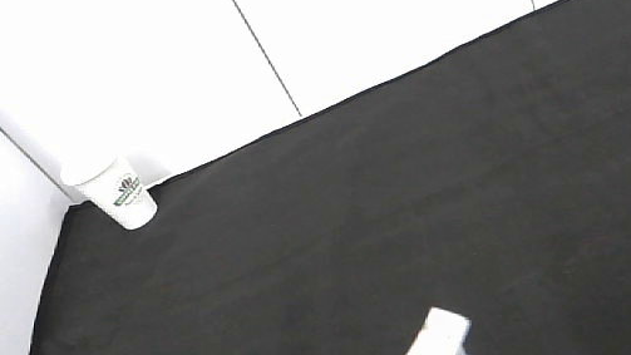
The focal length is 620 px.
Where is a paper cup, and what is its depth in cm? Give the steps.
Position in the image: (116, 190)
Endpoints: (99, 206), (130, 165)
Size in pixels = √((130 − 99)² + (206 − 165)²) = 51 px
Physical size ≈ 7.2 cm
Depth = focal length × physical size / size in pixels = 620 × 7.2 / 51 = 87.5 cm
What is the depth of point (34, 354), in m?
0.777
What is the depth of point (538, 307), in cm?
57.6
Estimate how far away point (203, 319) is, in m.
0.740
